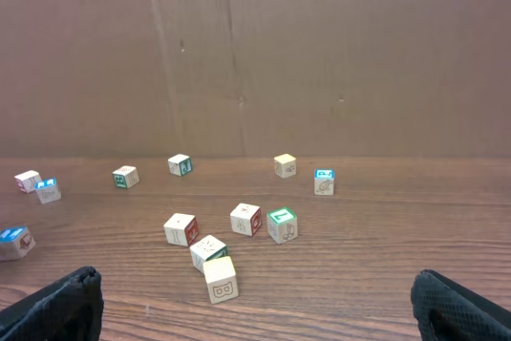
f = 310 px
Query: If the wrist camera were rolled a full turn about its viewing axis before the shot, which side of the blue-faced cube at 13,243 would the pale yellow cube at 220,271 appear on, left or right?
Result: right
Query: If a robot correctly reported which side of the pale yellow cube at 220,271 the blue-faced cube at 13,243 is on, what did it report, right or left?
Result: left
